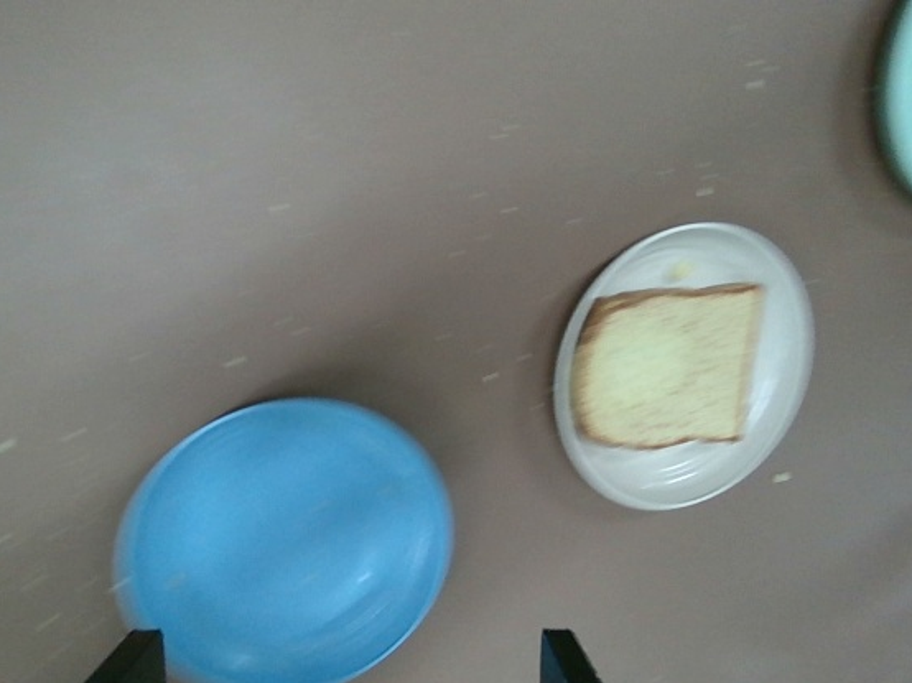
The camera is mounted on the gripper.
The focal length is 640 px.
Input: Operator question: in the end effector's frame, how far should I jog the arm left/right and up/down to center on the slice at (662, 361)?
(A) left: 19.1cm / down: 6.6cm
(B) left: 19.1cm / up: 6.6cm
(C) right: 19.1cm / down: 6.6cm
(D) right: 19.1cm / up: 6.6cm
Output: D
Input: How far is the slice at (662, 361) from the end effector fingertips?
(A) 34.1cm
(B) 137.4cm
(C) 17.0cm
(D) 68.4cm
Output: A
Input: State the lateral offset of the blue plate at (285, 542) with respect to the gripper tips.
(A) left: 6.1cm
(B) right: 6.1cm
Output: A
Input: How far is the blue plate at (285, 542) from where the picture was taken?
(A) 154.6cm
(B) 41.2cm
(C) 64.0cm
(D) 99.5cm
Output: B
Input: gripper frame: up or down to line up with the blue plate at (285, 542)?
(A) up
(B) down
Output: B
